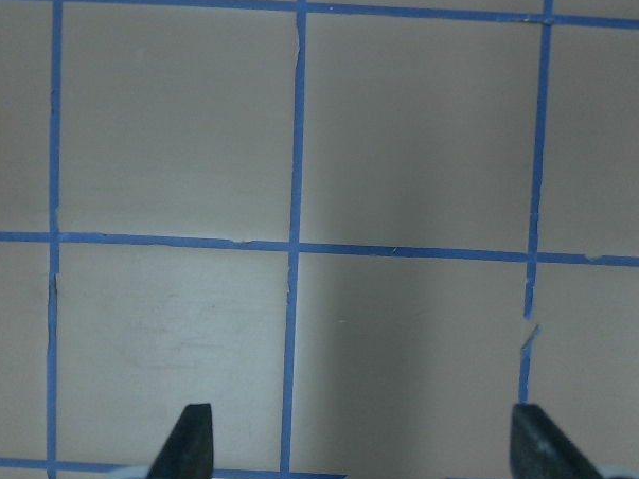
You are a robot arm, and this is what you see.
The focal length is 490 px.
[INFO] distance from camera to pixel column 272, row 15 (cm): 48.7
[INFO] depth reading for pixel column 27, row 103 (cm): 48.9
[INFO] pixel column 366, row 422 camera range (cm): 50.6
